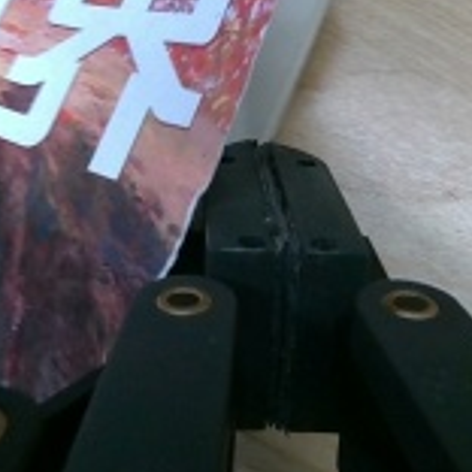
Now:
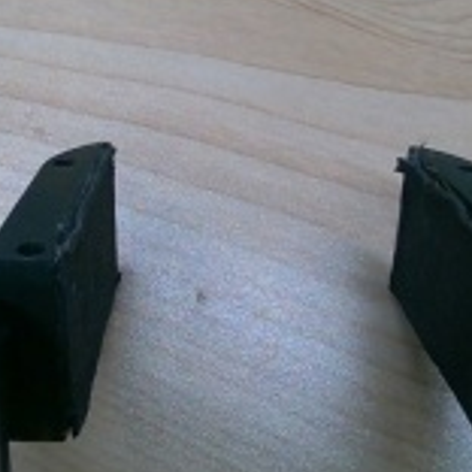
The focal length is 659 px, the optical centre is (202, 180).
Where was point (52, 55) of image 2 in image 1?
out of view
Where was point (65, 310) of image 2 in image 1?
on the gripper
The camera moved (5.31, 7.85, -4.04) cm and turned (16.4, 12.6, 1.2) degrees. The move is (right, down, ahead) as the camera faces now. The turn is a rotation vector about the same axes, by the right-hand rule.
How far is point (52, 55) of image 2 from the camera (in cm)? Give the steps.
Match in image 1: out of view, so can't triangulate
Estimated depth: about 13.8 cm
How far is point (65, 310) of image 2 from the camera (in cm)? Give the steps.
Match in image 1: it moves with the camera, so can't triangulate
Estimated depth: about 7.1 cm
